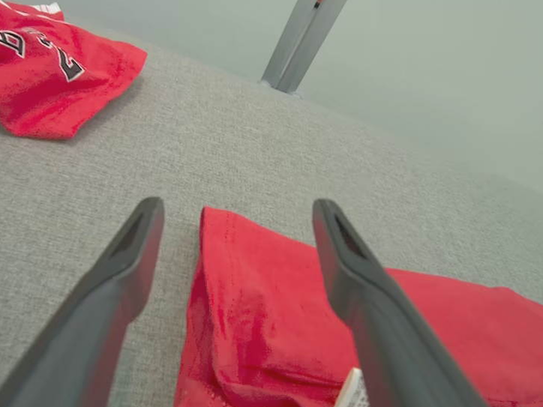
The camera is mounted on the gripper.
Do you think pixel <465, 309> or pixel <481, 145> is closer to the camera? pixel <465, 309>
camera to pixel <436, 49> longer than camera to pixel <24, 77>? Yes.
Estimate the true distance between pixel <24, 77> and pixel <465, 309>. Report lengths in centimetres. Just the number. 28.7
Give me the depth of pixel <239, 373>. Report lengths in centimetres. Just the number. 14.3
